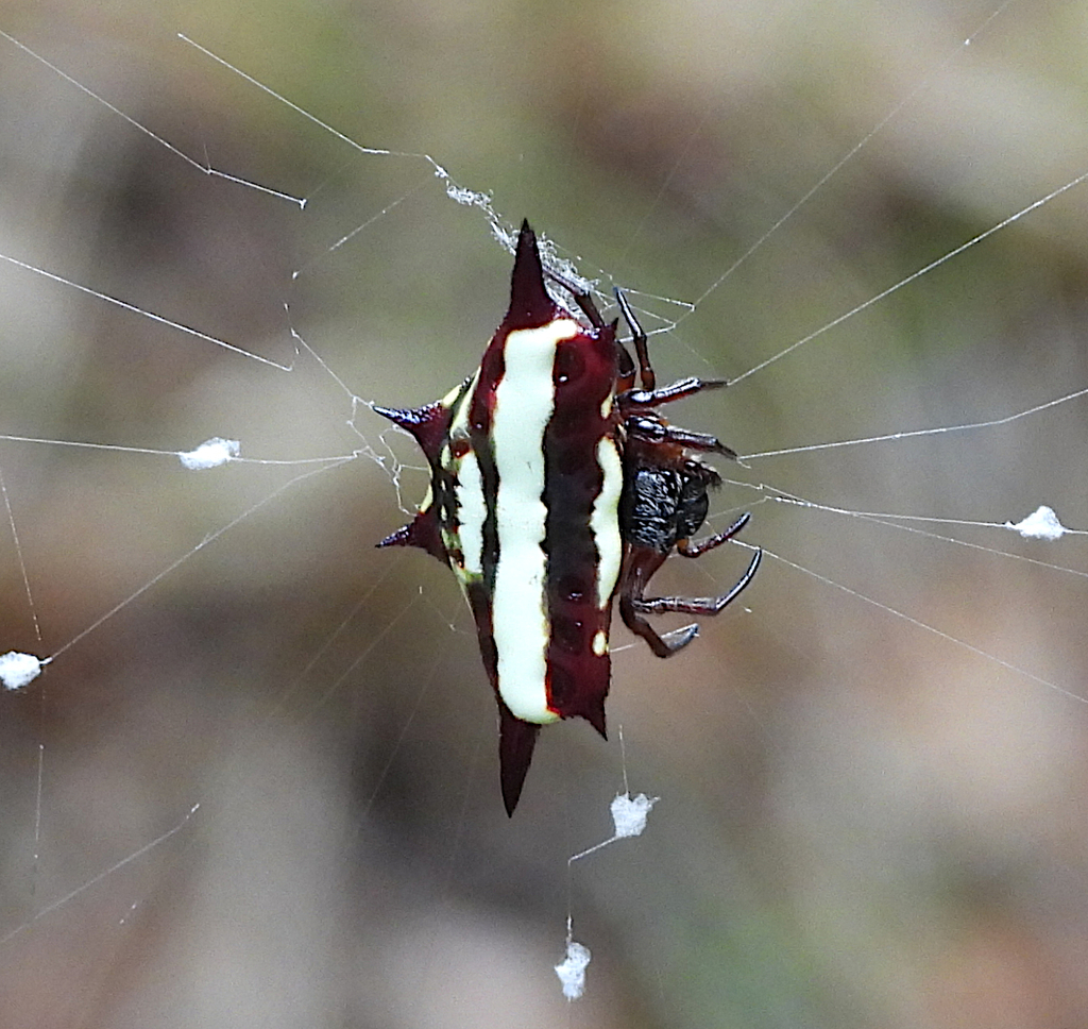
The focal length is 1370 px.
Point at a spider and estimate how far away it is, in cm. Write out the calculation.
Pixel: (560, 505)
Opposite edges: (512, 810), (526, 222)
Size in the image = √((526 − 512)² + (810 − 222)²) = 588 px
Actual size ≈ 1.2 cm
Depth = focal length × actual size ÷ size in the image = 1370 × 1.2 ÷ 588 = 2.8 cm
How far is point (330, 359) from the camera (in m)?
0.040
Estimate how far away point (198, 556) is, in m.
0.040
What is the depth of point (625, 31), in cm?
3.9
